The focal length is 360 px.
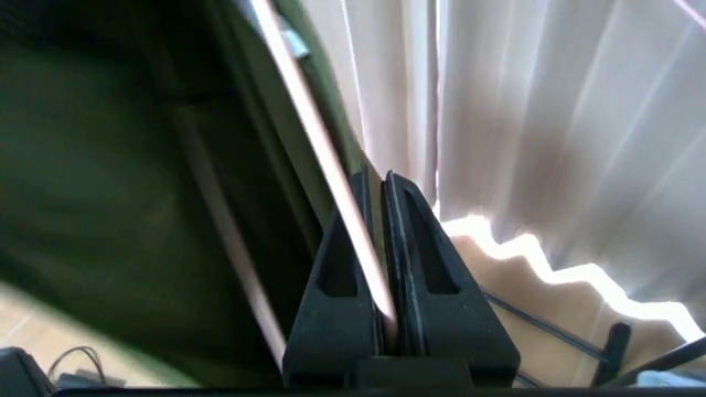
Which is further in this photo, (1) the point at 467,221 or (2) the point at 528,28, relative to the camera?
(1) the point at 467,221

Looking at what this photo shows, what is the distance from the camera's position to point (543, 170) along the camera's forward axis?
0.805 metres

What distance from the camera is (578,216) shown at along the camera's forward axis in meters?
0.852

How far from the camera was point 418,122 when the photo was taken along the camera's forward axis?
919 millimetres

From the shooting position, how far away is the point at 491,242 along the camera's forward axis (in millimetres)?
1117

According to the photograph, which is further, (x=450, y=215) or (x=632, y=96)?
(x=450, y=215)

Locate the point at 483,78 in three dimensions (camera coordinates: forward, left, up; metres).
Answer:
(0.699, -0.262, 0.232)

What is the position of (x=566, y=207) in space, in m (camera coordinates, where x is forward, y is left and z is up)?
(0.855, -0.520, -0.026)

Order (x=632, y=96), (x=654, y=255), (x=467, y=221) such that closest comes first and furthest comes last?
1. (x=632, y=96)
2. (x=654, y=255)
3. (x=467, y=221)

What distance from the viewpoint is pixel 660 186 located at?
676 millimetres

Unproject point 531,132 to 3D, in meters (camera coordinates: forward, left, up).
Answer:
(0.743, -0.378, 0.134)

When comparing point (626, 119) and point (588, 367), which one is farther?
point (588, 367)

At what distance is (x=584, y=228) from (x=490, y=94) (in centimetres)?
43.7

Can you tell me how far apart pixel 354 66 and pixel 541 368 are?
90.8cm

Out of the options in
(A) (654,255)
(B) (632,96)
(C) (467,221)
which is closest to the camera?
(B) (632,96)

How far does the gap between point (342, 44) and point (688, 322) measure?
1092 mm

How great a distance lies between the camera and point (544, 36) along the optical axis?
1.880 feet

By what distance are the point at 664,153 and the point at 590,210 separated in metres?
0.223

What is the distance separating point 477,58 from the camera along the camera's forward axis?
0.671 meters

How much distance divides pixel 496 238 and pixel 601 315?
0.334 metres

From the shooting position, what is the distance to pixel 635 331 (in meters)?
0.932

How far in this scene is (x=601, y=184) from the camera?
2.438 ft

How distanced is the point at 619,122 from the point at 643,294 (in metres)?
0.601
